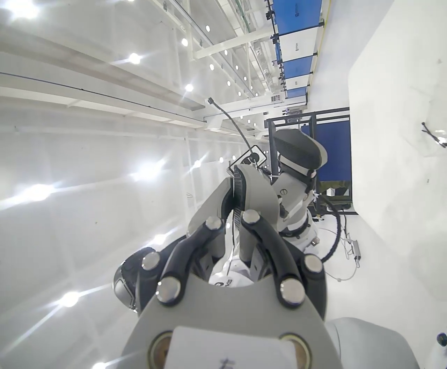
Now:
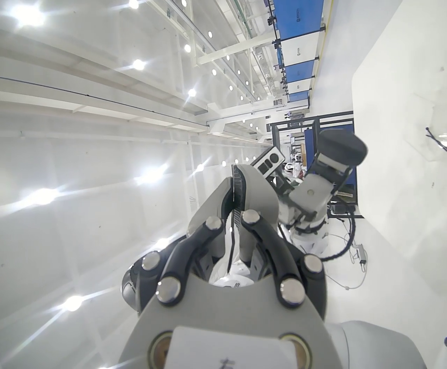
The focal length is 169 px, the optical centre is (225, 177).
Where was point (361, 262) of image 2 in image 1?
[355, 258]
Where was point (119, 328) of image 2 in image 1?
[117, 324]
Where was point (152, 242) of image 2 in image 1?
[149, 238]
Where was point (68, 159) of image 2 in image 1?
[63, 154]
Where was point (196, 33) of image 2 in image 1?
[193, 27]
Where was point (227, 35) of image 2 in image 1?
[225, 29]
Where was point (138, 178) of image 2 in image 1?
[134, 174]
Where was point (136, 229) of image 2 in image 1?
[132, 225]
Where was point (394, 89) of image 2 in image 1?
[390, 84]
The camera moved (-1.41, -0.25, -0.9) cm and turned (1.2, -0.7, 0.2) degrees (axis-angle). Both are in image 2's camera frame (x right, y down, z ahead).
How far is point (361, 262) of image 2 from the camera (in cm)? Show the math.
Same point in image 1: (355, 258)
Lens distortion: too large to triangulate
Estimated depth ≈ 215.1 cm
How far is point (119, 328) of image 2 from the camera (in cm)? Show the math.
Same point in image 1: (117, 324)
Lens distortion: too large to triangulate
Estimated depth ≈ 297.2 cm
